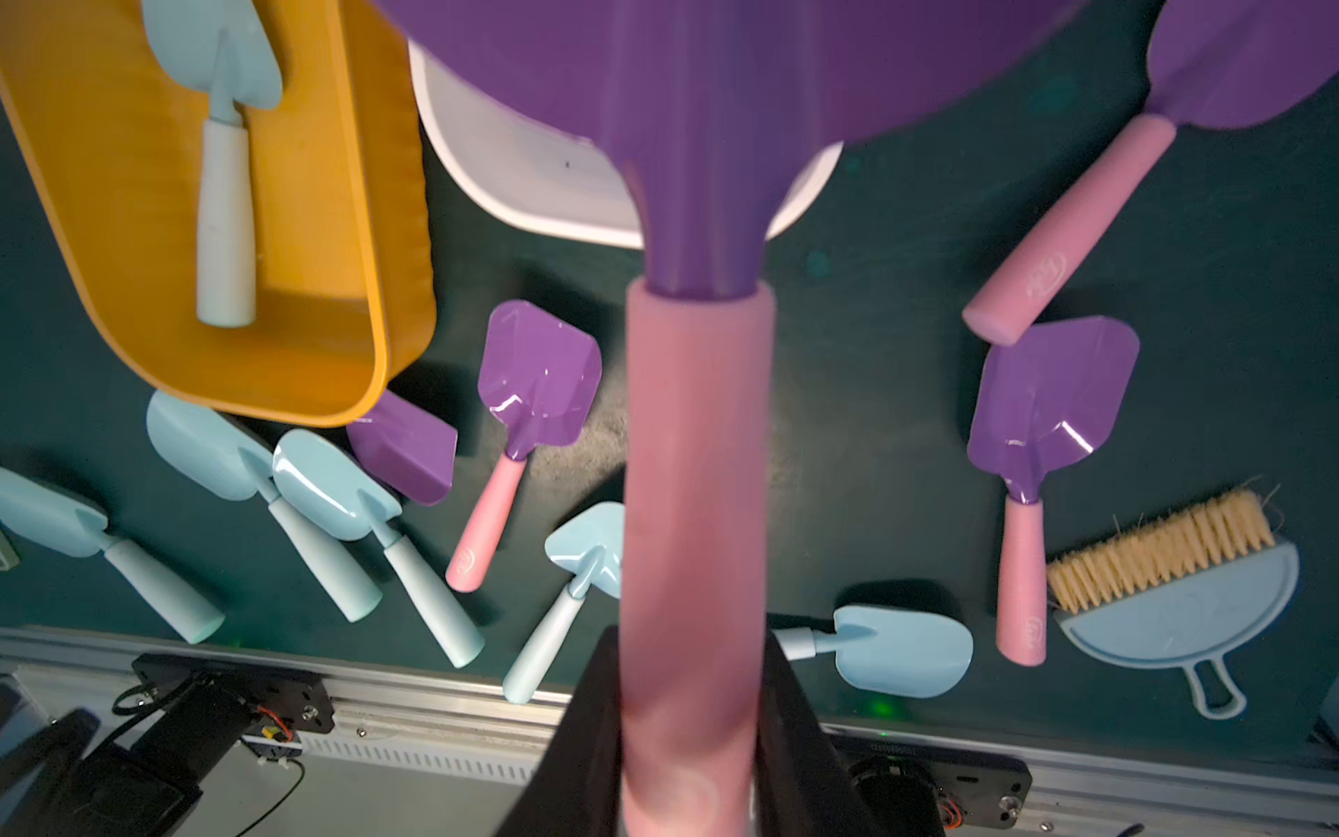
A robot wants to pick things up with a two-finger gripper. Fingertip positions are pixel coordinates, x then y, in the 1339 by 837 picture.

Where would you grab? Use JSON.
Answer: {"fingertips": [[490, 439], [545, 467]]}

